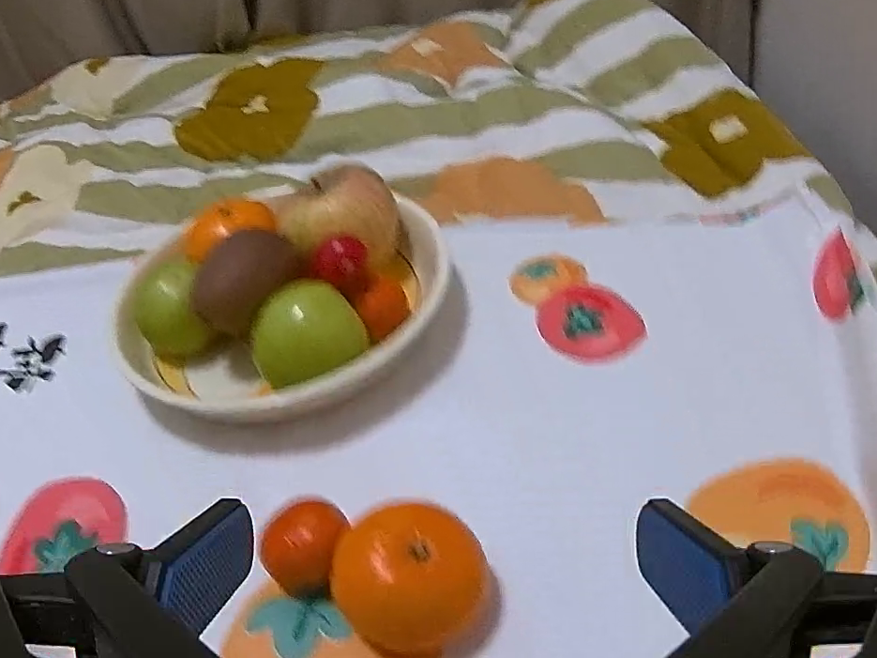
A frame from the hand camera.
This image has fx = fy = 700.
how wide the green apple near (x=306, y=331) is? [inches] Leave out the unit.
2.2
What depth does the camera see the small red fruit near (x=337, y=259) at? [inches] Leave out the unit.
13.6
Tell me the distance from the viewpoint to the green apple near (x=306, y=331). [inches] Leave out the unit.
12.8
